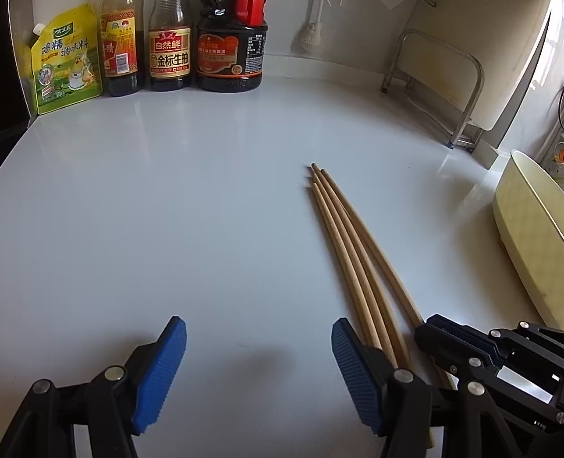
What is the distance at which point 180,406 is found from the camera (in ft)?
0.338

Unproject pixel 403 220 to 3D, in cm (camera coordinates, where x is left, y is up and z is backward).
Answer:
(-10.9, 1.0, -22.4)

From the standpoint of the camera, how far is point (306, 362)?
0.430ft

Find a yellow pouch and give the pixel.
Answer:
[65, 60]

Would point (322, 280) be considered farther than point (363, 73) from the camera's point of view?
No

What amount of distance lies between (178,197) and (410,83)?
578 millimetres

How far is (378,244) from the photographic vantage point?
7.46 inches

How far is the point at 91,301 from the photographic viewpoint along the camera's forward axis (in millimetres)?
127

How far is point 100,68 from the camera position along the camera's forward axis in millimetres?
293

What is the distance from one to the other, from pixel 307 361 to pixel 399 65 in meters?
0.575

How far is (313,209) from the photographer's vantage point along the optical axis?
21.0cm

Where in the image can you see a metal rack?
[480,79]

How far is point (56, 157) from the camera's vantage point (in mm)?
209

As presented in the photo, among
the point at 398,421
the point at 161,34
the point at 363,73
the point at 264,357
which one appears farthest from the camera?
the point at 363,73

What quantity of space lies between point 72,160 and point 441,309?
363mm

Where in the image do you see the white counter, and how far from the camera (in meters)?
[172,222], 0.177 meters

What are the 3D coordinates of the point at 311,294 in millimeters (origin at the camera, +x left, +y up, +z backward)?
(-19, -40, -160)

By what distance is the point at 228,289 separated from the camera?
0.499 ft

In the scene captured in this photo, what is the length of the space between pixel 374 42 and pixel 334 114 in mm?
258

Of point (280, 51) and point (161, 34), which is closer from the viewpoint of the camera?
point (161, 34)
